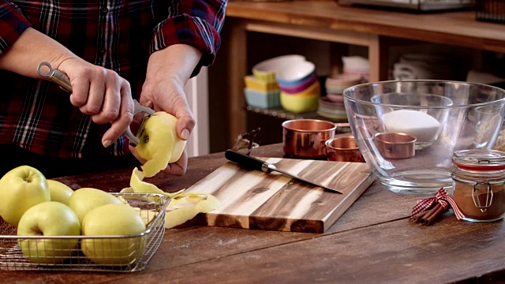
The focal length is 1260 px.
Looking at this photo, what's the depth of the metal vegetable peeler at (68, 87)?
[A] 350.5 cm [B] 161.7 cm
[B]
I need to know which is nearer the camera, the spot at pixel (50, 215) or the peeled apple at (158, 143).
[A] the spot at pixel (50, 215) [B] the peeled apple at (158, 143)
[A]
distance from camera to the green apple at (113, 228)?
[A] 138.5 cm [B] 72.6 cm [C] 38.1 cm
[A]
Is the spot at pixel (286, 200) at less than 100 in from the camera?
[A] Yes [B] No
[A]
